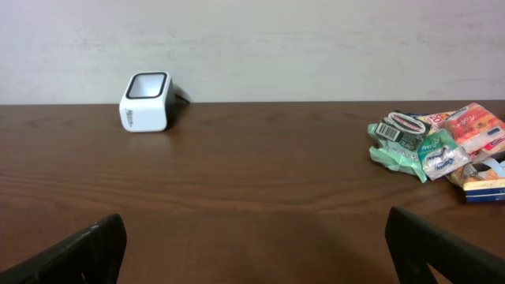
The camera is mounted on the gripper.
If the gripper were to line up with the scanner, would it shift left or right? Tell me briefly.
My answer: left.

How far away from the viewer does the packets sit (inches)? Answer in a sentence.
That's 14.2 inches.

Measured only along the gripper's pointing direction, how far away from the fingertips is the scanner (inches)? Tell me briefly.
15.5 inches more.

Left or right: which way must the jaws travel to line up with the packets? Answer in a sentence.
It's right for the packets.

